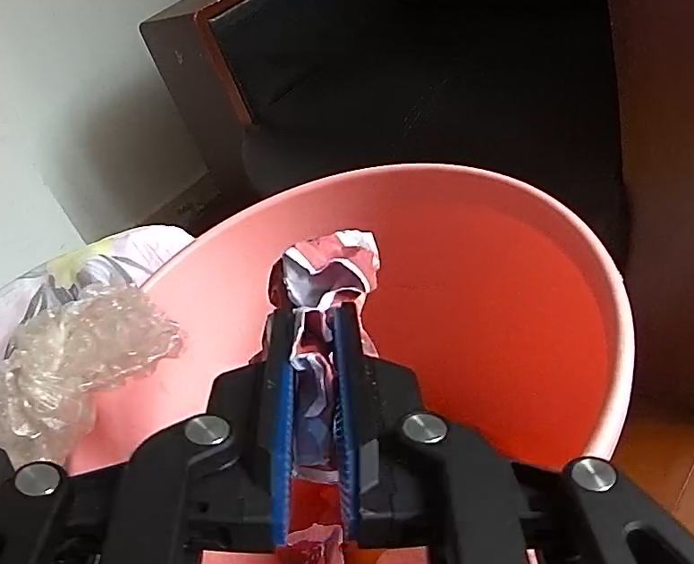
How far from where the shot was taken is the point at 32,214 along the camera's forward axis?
2.826 ft

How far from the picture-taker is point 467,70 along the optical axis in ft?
2.257

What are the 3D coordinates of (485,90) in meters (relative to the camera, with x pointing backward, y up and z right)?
(-0.635, 0.230, 0.173)

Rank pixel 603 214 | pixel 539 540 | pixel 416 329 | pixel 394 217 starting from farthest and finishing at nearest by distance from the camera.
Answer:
pixel 603 214
pixel 416 329
pixel 394 217
pixel 539 540

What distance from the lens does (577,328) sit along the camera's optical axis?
0.208 m

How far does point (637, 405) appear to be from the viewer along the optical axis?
0.638 meters

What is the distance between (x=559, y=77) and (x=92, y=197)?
1021mm

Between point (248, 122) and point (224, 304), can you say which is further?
point (248, 122)

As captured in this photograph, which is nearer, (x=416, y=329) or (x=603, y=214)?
(x=416, y=329)

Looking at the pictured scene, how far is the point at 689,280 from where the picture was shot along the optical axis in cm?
46.4

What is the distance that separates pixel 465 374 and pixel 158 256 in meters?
0.221

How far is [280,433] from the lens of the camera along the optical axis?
0.085m

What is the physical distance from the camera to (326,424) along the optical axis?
11.4 centimetres

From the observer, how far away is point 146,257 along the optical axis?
14.22 inches

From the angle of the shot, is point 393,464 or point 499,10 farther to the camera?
point 499,10

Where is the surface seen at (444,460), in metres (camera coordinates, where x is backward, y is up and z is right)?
(-0.079, -0.027, 0.015)

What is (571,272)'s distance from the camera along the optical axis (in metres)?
0.209

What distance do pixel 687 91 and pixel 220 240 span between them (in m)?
0.345

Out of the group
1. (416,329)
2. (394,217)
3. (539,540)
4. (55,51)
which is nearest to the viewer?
(539,540)

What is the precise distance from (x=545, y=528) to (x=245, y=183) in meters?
0.859

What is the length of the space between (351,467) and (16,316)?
1.135 feet

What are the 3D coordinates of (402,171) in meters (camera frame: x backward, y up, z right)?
(-0.268, 0.054, 0.028)

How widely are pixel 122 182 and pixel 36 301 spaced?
37.38 inches
